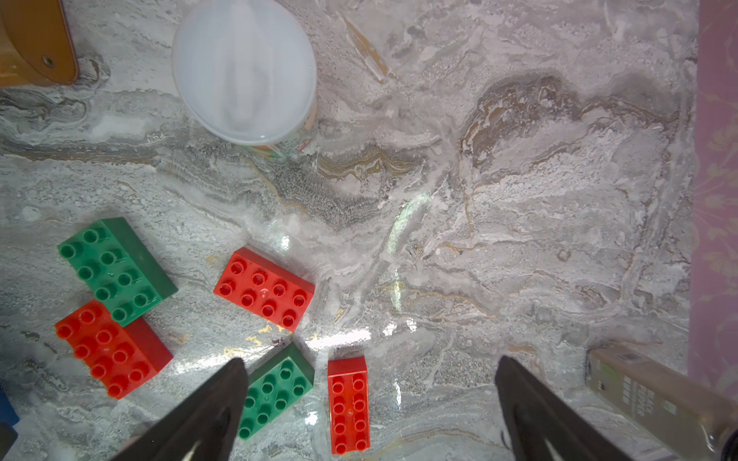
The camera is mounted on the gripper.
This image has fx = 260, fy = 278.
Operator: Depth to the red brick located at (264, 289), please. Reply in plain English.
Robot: 0.189 metres or so.
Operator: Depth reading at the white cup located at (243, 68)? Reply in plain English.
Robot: 0.127 metres from the camera.
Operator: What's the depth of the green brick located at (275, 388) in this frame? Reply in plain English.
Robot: Around 0.197 metres.
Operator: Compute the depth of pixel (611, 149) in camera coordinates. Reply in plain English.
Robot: Maybe 0.242 metres.
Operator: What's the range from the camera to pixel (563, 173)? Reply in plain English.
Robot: That's 0.237 metres.
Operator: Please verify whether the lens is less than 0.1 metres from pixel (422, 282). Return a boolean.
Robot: false
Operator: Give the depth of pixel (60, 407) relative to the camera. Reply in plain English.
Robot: The depth is 0.193 metres.
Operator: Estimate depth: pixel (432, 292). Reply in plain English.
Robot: Its depth is about 0.229 metres.
